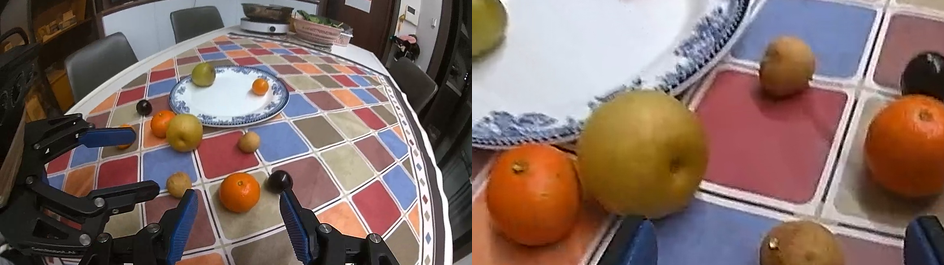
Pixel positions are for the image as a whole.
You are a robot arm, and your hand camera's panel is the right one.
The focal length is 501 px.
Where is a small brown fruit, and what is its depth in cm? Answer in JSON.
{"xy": [800, 258], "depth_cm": 15.2}
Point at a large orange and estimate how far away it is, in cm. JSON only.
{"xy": [914, 144], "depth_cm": 17.6}
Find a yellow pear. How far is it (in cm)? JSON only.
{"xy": [642, 153], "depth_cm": 16.5}
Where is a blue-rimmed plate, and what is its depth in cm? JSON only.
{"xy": [591, 50], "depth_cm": 26.4}
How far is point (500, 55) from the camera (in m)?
0.26
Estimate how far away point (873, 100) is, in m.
0.23
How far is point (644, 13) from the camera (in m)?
0.29
